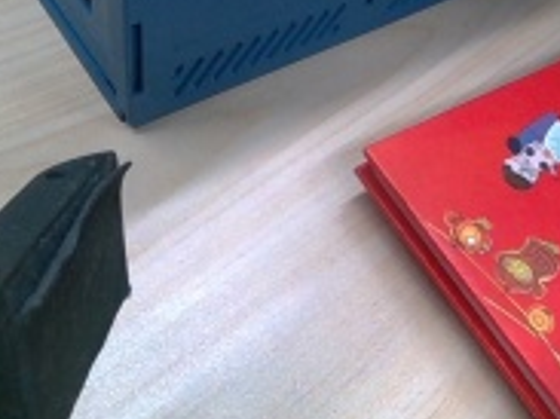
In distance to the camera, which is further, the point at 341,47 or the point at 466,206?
the point at 341,47

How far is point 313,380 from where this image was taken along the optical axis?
0.532ft

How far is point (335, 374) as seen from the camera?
164mm

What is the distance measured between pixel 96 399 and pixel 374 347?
6.7 cm

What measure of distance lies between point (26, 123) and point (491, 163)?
129mm

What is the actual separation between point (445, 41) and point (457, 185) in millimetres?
80

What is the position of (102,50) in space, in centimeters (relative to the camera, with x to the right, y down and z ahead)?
(-4.9, -4.4, 18.0)

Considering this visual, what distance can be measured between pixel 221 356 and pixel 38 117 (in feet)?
0.281

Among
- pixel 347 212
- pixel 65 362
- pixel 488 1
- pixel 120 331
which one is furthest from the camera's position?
pixel 488 1

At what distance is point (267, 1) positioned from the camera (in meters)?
0.180

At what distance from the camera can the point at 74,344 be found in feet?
0.260

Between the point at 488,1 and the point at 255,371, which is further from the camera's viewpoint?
the point at 488,1

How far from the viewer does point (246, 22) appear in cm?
18.2

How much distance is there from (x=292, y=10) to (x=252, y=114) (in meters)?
0.033

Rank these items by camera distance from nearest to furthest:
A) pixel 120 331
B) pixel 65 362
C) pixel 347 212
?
pixel 65 362
pixel 120 331
pixel 347 212

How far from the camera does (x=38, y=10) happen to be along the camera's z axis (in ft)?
0.684

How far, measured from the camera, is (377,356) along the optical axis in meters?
0.168

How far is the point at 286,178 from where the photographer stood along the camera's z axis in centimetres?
19.1

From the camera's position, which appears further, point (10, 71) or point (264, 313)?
point (10, 71)

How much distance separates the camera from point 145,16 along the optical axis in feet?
0.512

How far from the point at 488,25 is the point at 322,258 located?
121mm

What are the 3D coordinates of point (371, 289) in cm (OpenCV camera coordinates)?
(2.4, 2.1, 17.7)

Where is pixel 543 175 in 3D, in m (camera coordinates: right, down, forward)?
(0.071, -0.009, 0.178)
